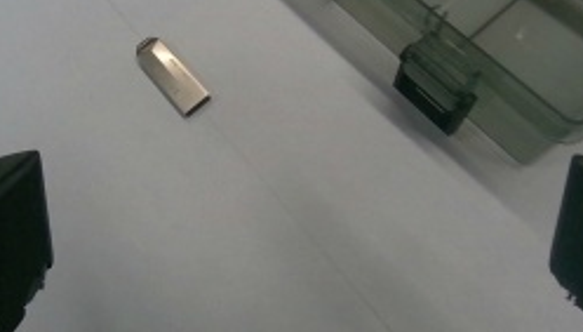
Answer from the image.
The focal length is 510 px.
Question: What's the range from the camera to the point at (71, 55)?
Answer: 21 cm

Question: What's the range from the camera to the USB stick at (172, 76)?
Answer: 20 cm

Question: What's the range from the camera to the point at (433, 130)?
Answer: 18 cm

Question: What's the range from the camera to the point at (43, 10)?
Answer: 22 cm

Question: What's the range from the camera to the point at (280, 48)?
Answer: 20 cm

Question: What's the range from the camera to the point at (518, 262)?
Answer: 17 cm

